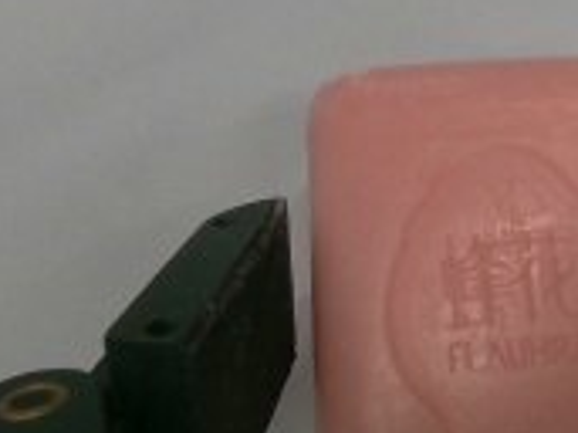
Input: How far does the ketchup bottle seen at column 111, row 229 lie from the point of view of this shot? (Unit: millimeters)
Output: I don't see any ketchup bottle in this image.
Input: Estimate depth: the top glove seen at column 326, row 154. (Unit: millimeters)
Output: No top glove in view, so I can't say.
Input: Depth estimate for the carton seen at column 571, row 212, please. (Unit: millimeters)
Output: This image doesn't seem to have a carton in it.
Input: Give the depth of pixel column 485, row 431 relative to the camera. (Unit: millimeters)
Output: 84 mm
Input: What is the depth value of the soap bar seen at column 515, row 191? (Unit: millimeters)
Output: 96 mm
